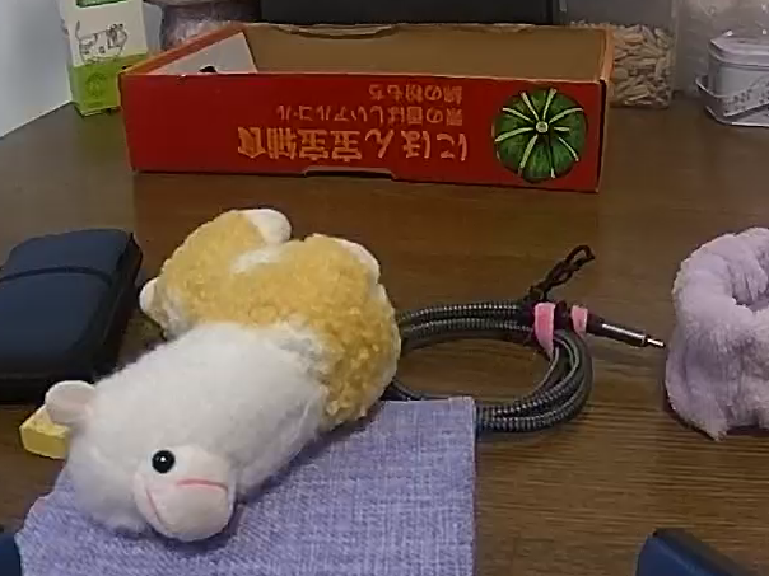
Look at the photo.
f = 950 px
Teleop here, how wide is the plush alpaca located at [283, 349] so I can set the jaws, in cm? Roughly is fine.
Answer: 12 cm
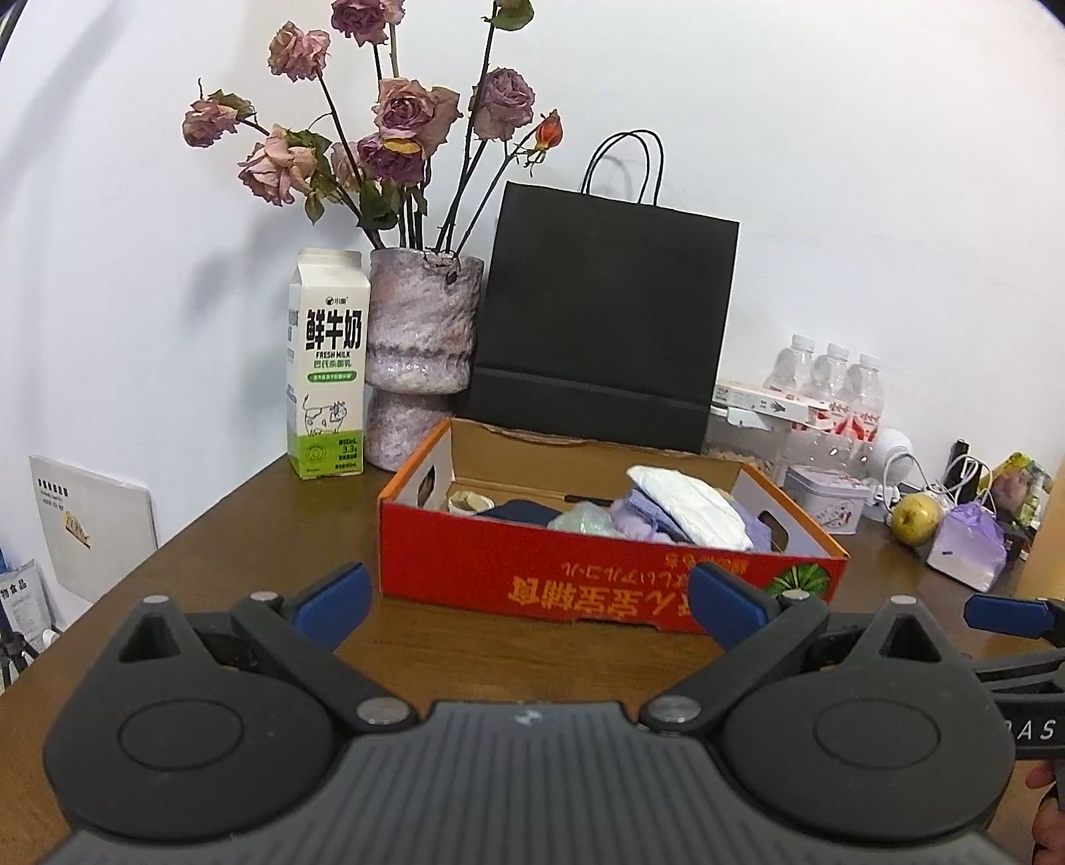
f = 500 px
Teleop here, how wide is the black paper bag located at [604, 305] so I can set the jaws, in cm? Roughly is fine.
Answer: 25 cm
